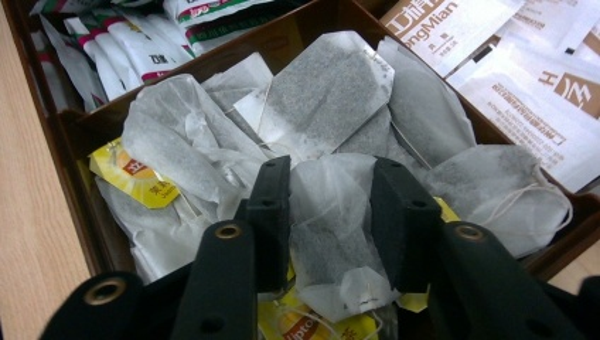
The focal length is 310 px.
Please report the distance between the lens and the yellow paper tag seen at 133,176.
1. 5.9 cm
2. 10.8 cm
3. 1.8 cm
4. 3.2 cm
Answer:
2
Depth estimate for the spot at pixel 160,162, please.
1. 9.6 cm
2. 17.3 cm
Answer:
1
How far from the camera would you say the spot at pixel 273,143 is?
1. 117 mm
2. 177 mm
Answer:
1
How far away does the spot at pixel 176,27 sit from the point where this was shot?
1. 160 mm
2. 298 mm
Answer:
1
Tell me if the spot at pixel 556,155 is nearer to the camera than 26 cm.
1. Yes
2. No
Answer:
1
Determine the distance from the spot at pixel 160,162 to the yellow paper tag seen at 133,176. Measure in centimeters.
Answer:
2.0 cm
